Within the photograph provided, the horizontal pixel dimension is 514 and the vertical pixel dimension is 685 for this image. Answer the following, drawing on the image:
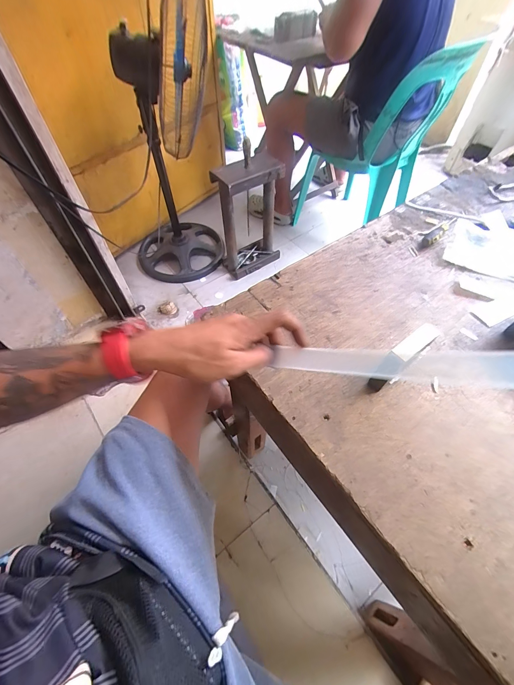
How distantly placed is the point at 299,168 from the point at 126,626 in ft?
7.199

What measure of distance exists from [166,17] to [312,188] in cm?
107.1

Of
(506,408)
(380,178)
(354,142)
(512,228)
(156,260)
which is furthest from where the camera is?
(156,260)

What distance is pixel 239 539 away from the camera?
698mm

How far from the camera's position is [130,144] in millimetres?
1275

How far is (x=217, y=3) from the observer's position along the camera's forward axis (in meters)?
1.319

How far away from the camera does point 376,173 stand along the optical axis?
121.7cm

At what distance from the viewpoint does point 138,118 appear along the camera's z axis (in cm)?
112.1

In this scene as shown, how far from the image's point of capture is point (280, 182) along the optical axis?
1.504m

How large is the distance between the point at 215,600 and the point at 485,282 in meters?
0.614

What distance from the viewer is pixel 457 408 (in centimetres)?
36.7

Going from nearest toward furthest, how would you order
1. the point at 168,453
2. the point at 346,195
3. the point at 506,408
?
the point at 506,408 → the point at 168,453 → the point at 346,195

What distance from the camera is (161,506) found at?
42.0 centimetres

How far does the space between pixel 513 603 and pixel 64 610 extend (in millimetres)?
418

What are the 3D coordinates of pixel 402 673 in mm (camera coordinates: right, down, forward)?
(282, 643, 576)

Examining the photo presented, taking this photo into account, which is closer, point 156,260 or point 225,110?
point 156,260

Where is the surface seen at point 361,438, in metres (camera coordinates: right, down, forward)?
(0.121, 0.112, 0.346)

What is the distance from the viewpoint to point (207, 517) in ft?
1.506

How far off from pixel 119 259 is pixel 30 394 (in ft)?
4.522

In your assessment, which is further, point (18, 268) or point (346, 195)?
point (346, 195)

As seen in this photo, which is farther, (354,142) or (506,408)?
(354,142)

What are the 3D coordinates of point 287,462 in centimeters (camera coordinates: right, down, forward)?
(9.5, 38.1, 94.1)

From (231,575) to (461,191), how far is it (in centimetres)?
97.7
